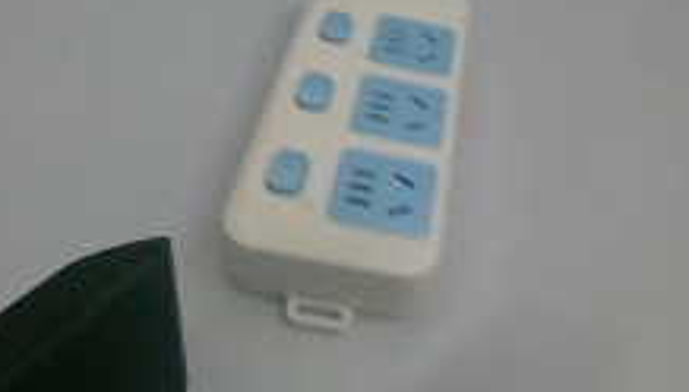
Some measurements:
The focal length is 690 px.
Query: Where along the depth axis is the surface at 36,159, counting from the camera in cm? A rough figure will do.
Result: 27 centimeters.
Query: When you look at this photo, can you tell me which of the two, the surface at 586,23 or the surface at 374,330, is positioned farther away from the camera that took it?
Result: The surface at 586,23.
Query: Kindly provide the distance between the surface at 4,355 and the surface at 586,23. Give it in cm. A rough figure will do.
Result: 36 centimeters.
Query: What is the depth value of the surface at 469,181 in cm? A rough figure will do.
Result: 28 centimeters.
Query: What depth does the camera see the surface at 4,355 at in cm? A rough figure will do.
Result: 7 centimeters.
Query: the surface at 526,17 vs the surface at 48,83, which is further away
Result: The surface at 526,17.
